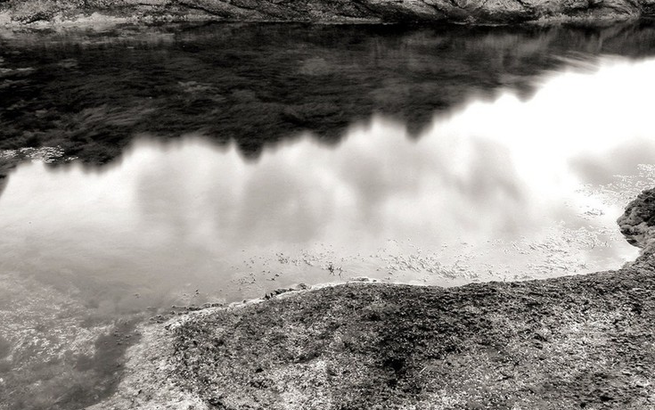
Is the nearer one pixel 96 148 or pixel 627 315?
pixel 627 315

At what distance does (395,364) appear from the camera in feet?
20.2

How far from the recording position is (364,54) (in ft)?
98.7

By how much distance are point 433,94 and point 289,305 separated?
55.5 ft

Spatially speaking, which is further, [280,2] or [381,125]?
[280,2]

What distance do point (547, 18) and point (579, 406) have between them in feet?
154

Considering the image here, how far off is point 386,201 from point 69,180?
730 centimetres

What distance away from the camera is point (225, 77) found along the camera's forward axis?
78.3ft

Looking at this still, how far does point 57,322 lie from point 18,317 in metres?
0.57

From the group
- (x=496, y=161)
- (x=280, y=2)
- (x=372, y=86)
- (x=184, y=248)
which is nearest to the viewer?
(x=184, y=248)

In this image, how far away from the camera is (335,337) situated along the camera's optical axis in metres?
6.69

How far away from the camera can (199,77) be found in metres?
23.6

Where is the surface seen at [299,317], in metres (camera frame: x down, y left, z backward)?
(1.35, 0.31, -7.14)

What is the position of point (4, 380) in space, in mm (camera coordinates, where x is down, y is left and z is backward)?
(1903, 3625, -6839)

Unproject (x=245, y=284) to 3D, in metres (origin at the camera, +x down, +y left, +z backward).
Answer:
(1.21, 1.28, -9.22)

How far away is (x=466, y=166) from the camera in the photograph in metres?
14.5

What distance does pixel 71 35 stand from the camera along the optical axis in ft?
103

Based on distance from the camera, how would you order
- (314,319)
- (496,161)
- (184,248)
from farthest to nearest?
1. (496,161)
2. (184,248)
3. (314,319)

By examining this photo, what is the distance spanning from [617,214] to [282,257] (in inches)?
273

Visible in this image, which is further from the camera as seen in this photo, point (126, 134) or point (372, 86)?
point (372, 86)

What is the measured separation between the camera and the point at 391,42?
34247 mm

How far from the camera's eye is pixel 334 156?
1515cm

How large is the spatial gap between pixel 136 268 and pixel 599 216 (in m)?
9.00
